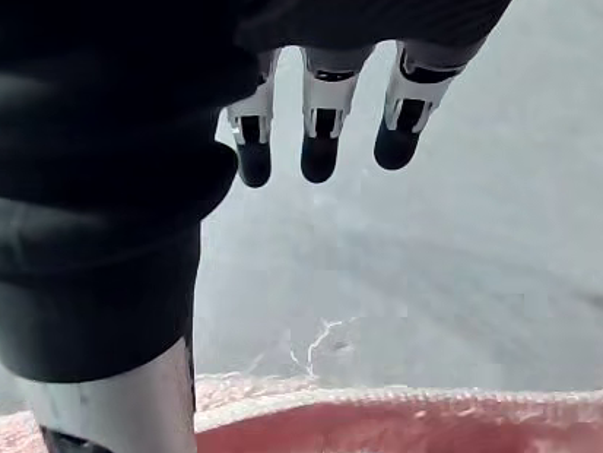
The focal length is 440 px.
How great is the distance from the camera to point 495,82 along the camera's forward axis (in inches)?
11.11

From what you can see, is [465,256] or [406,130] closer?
[406,130]

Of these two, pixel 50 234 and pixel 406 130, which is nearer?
pixel 50 234

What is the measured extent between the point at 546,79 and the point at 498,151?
6.5cm

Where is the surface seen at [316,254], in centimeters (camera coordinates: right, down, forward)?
(0.7, 1.4, 21.8)

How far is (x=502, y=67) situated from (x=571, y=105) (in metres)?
0.045

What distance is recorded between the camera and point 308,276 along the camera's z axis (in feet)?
0.697

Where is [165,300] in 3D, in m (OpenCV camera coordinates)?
(-0.019, 0.010, 0.059)

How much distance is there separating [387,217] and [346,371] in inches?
3.27

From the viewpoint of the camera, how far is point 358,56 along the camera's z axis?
11.6 centimetres

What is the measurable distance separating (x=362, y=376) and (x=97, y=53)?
0.179 metres

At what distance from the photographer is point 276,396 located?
0.180 m

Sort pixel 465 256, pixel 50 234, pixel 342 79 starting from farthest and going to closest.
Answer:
pixel 465 256 > pixel 342 79 > pixel 50 234

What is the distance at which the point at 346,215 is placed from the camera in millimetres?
230

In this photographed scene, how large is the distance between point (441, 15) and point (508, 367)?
0.182 metres

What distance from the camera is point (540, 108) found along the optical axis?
27.9 cm

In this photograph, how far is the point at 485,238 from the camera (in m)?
0.238

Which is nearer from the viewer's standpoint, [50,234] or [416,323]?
[50,234]

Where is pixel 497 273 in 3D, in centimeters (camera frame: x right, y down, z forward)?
(9.7, 2.4, 23.0)

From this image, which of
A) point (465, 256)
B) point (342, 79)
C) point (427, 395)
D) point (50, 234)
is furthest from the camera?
point (465, 256)

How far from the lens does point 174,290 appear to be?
2.37 inches

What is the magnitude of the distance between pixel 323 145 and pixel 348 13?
9.9 cm

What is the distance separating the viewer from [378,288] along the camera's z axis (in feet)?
0.707
